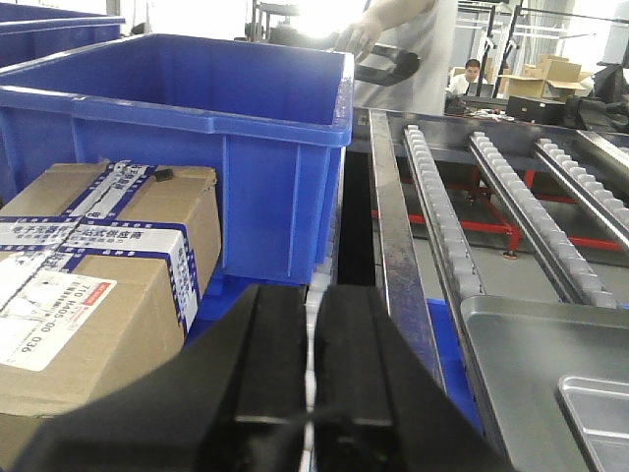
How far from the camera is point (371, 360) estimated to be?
87 mm

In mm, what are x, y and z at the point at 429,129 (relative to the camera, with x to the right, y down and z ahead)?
(325, -219, 1275)

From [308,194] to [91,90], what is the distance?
1.121 feet

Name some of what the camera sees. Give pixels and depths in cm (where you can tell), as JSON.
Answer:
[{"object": "person", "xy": [403, 50]}, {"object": "taped cardboard box", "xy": [89, 285], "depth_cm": 25.9}, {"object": "blue box", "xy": [198, 129], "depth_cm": 37.9}]

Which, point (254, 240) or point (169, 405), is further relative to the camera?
point (254, 240)

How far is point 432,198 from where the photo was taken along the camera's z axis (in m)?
0.706

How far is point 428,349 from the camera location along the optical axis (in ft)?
1.445

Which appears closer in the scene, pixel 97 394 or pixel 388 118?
pixel 97 394

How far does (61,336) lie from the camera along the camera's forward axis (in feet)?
0.738

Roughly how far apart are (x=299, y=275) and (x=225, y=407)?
15.33 inches

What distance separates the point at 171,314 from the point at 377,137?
2.552 ft

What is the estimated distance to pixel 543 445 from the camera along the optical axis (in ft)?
1.135

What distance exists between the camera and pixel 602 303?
506 millimetres

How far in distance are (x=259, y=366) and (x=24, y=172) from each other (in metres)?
0.420

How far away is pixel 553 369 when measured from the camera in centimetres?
41.4

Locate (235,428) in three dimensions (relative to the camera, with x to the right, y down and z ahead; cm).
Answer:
(-1.0, 3.2, 7.3)

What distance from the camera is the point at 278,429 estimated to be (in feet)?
0.242

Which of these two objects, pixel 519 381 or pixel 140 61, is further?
pixel 140 61
